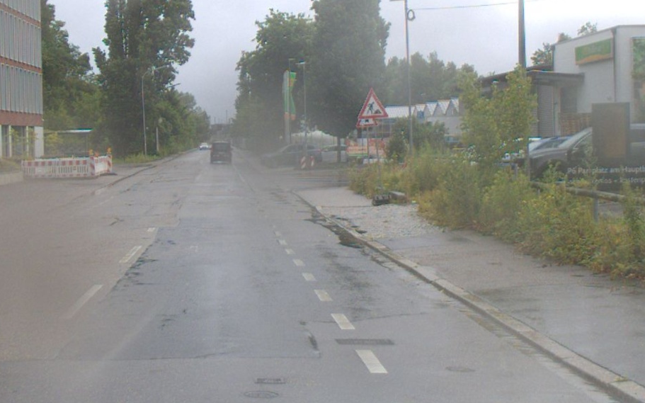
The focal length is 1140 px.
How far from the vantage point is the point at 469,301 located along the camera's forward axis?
12.4 metres

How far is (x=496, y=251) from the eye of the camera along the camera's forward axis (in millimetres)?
17453

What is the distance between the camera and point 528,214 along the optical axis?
17.5 meters

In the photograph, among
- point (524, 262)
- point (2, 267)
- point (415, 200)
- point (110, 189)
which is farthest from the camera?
point (110, 189)

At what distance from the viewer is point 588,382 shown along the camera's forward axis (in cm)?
815

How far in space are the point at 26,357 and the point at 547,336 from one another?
4362mm

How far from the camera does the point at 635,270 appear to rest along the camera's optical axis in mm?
13224

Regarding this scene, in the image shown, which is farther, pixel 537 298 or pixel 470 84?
pixel 470 84

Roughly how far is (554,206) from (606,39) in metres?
62.4

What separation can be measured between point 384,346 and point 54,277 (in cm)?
706

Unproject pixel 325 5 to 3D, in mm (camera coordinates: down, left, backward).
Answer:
(-12156, -178, -74014)

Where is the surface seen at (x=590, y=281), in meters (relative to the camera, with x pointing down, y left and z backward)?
(0.90, -3.15, -13.78)

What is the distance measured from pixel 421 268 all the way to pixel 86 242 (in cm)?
816

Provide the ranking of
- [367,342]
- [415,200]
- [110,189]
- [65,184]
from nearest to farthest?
[367,342] → [415,200] → [65,184] → [110,189]

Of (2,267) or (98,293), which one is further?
(2,267)

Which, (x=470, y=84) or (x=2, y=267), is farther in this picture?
(x=470, y=84)

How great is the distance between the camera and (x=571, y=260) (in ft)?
49.9

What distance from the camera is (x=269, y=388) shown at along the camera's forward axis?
299 inches

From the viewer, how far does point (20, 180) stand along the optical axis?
197 feet

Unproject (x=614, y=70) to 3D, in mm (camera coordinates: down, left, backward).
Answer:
(-8111, -18842, -75016)

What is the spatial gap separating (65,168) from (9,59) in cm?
1629

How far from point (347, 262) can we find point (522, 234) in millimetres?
26637

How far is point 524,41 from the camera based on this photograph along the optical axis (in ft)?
81.5
